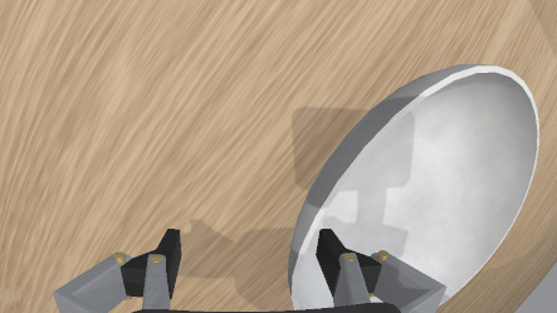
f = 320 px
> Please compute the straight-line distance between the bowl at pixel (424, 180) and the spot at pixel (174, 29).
about 17.8 centimeters
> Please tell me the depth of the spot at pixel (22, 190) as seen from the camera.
about 12.5 centimeters
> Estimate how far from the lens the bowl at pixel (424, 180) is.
about 20.2 centimeters
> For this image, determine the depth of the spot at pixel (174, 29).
about 11.9 centimeters
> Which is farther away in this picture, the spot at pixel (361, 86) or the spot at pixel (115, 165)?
the spot at pixel (361, 86)
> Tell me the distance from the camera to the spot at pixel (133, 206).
about 14.9 centimeters
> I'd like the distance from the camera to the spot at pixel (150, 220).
about 15.6 centimeters
